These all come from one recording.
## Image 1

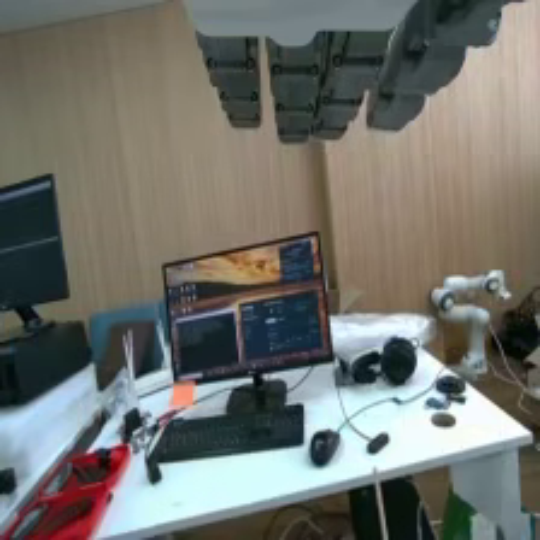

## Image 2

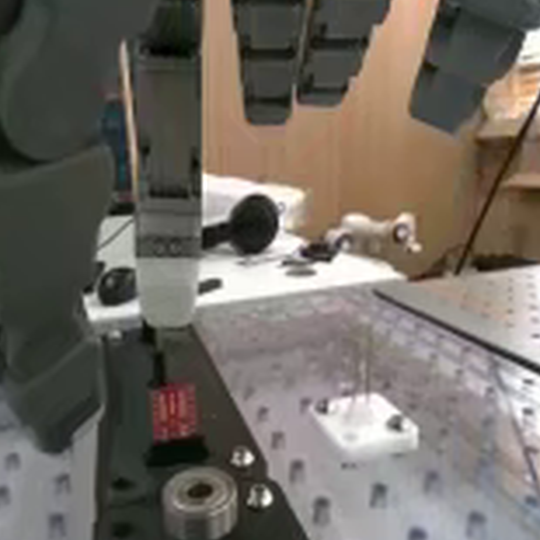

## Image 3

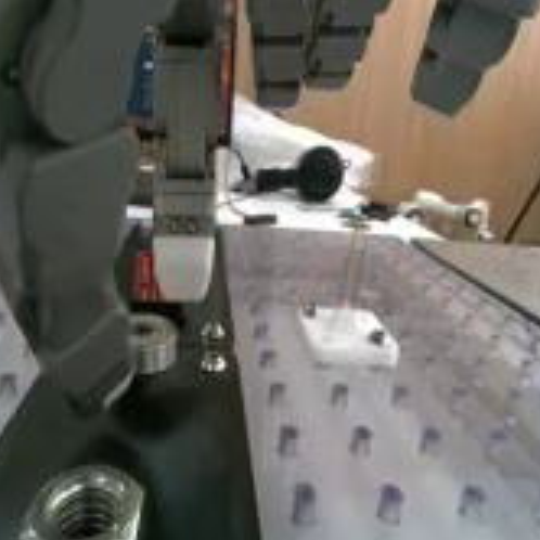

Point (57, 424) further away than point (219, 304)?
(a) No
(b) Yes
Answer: (a) No
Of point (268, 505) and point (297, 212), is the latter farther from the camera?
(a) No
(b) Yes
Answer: (b) Yes
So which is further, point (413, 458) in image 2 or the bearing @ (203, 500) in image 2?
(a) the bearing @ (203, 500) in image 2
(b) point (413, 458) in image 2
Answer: (b) point (413, 458) in image 2
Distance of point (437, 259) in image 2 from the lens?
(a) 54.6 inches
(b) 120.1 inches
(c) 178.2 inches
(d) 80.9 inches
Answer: (b) 120.1 inches
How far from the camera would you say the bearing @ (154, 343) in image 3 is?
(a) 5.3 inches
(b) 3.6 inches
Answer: (a) 5.3 inches
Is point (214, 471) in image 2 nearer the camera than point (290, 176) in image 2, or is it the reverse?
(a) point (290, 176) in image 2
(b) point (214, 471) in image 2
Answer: (b) point (214, 471) in image 2
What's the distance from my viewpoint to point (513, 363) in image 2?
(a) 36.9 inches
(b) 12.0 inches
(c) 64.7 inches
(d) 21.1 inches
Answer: (b) 12.0 inches
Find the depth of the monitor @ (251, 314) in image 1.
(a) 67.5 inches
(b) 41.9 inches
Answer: (b) 41.9 inches
